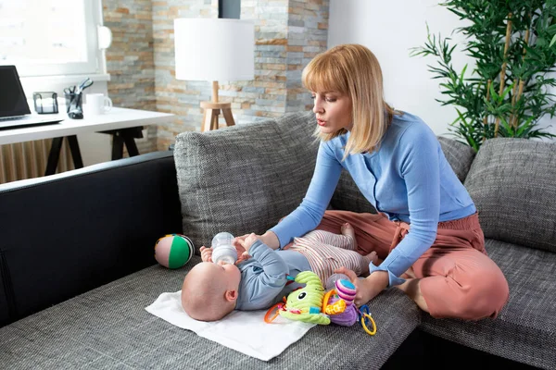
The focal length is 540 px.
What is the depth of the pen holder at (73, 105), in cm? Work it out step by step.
Edges: (73, 92), (75, 119)
Actual span ≈ 14.3 cm
Span in the image = √((75 - 73)² + (119 - 92)²) = 27 px
Depth = focal length · actual span / span in the image = 540 · 14.3 / 27 = 286.0 cm
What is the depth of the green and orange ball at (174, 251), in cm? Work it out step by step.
Edges: (154, 251), (194, 251)
Actual span ≈ 12.8 cm
Span in the image = 194 - 154 = 40 px
Depth = focal length · actual span / span in the image = 540 · 12.8 / 40 = 172.8 cm
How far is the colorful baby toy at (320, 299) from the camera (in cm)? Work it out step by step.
Edges: (264, 316), (377, 329)
Actual span ≈ 29.0 cm
Span in the image = √((377 - 264)² + (329 - 316)²) = 114 px
Depth = focal length · actual span / span in the image = 540 · 29.0 / 114 = 137.4 cm
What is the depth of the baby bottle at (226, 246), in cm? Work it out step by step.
Edges: (224, 232), (224, 263)
Actual span ≈ 8.7 cm
Span in the image = 263 - 232 = 31 px
Depth = focal length · actual span / span in the image = 540 · 8.7 / 31 = 151.5 cm
